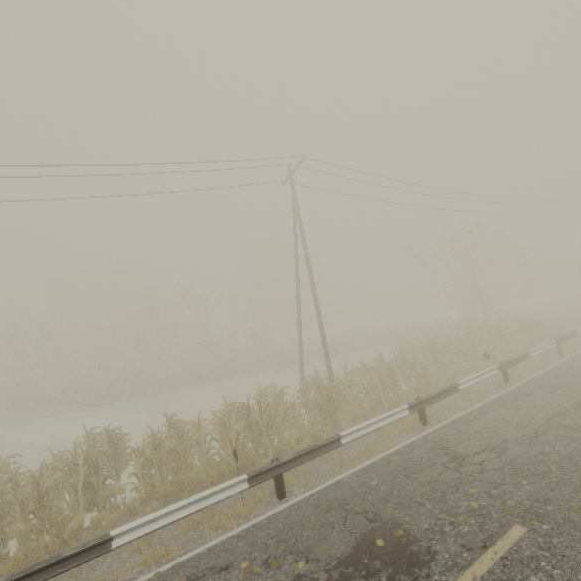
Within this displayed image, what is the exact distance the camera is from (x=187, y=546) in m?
6.29

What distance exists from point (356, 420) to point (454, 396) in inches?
165

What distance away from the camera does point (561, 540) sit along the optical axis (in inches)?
168

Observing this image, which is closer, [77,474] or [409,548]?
[409,548]

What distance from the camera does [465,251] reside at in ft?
85.7

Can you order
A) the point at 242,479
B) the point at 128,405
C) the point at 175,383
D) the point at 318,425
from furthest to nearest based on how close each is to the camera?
the point at 175,383, the point at 128,405, the point at 318,425, the point at 242,479

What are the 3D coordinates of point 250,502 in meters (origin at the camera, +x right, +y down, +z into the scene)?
(-0.91, 4.90, 7.41)

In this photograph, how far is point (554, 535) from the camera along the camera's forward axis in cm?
438

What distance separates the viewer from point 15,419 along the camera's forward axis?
28473 mm

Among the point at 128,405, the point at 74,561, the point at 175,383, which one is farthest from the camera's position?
the point at 175,383

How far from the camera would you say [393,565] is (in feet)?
14.7

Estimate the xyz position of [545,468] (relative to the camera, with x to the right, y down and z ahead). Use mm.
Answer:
(4884, 3417, 5933)

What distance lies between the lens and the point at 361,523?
5539mm

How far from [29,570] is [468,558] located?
6.55 meters

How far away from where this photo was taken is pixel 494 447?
281 inches

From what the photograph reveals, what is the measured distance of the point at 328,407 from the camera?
11.6 meters

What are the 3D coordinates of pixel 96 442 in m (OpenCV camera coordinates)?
(-7.15, 5.66, 12.13)

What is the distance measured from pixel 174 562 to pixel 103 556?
192cm

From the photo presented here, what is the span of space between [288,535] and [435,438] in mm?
4732

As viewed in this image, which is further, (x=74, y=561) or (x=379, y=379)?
(x=379, y=379)

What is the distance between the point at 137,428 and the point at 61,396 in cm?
1640

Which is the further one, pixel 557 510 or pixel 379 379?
pixel 379 379

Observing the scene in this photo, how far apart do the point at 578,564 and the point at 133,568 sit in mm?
6980
